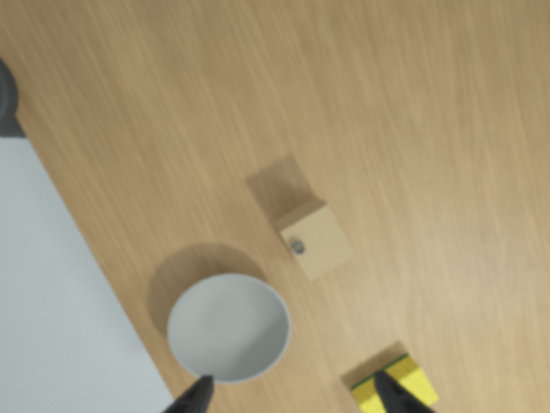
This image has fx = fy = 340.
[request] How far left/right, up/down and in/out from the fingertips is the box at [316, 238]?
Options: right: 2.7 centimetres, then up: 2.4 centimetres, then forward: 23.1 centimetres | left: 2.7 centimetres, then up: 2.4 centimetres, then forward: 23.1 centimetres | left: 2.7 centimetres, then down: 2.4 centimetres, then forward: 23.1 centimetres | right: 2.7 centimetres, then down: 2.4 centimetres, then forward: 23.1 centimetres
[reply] right: 2.7 centimetres, then up: 2.4 centimetres, then forward: 23.1 centimetres
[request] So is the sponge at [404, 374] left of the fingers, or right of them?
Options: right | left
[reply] right
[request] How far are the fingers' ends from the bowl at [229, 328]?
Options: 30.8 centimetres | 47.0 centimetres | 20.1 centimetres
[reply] 30.8 centimetres
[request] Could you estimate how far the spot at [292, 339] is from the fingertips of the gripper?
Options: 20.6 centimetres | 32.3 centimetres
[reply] 32.3 centimetres
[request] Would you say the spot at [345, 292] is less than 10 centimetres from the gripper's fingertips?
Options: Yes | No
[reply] No
